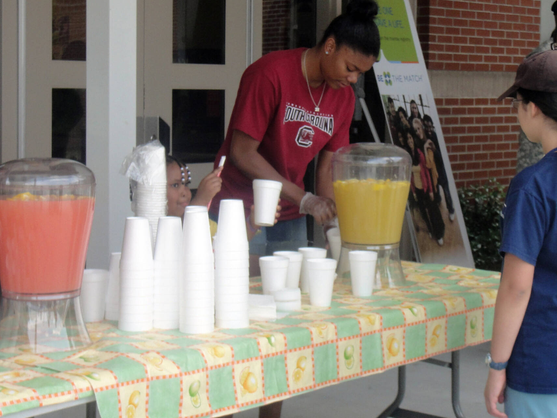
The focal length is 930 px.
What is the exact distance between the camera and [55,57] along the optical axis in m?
5.26

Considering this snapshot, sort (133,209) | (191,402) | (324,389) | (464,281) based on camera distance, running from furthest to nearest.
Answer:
(324,389) → (464,281) → (133,209) → (191,402)

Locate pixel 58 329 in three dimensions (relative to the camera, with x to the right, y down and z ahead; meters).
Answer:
(-0.53, 0.29, 2.27)

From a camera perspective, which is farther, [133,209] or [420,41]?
[420,41]

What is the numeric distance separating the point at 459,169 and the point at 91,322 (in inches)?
207

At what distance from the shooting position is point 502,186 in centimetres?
764

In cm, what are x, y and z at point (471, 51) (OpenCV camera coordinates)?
(155, -126, 734)

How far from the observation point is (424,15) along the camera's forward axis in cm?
707

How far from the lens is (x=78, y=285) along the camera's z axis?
2288 millimetres

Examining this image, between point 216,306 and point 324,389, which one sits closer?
point 216,306

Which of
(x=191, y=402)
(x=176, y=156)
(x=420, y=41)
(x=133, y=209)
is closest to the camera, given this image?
(x=191, y=402)

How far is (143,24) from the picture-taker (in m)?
5.59

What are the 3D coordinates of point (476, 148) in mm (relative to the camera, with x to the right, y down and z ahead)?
(1619, -491, 7525)

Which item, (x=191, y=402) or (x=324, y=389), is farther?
(x=324, y=389)

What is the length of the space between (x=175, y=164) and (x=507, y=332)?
4.77 feet

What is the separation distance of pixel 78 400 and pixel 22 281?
0.32 m

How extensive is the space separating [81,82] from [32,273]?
3.34 m

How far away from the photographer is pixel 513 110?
7.60 meters

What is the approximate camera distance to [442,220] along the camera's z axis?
6.73 m

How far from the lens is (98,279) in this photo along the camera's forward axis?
2587mm

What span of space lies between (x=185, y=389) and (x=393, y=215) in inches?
42.4

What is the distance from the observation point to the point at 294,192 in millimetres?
3414

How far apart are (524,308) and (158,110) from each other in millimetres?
3718
